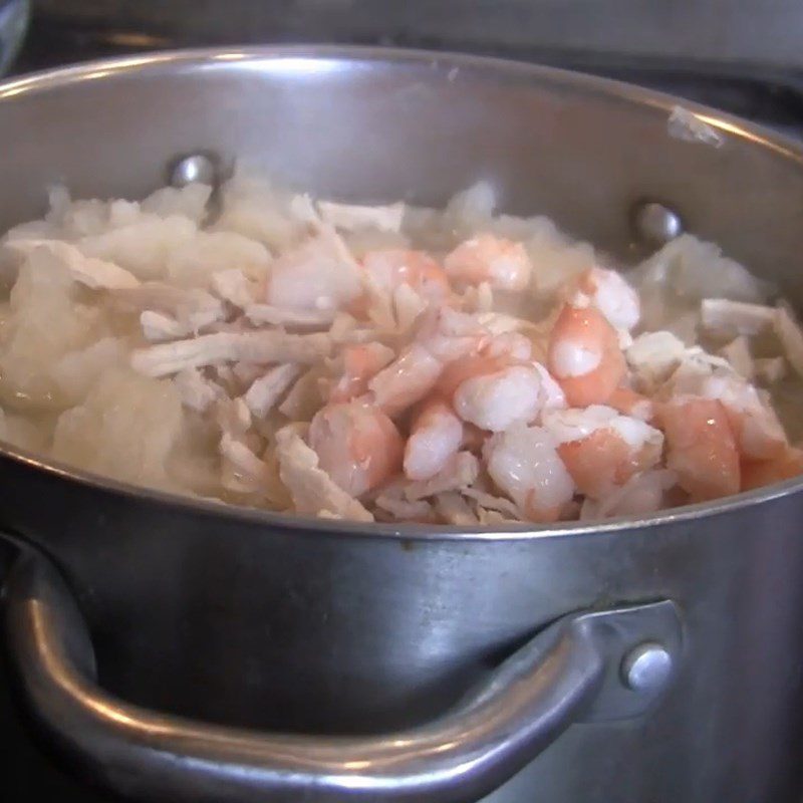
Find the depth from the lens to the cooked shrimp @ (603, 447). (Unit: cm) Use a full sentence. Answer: The cooked shrimp @ (603, 447) sits 48.0 centimeters from the camera.
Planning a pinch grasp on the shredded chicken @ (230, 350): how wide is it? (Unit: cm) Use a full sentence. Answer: The width of the shredded chicken @ (230, 350) is 0.8 centimeters.
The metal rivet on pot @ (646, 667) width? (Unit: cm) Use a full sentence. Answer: To fit around the metal rivet on pot @ (646, 667), the fingers should spread 1.2 centimeters.
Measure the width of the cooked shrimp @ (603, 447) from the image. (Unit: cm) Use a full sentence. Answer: The cooked shrimp @ (603, 447) is roughly 2.4 centimeters across.
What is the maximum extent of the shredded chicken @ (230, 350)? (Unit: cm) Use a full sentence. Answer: In the real world, the longest dimension of the shredded chicken @ (230, 350) is about 5.7 centimeters.
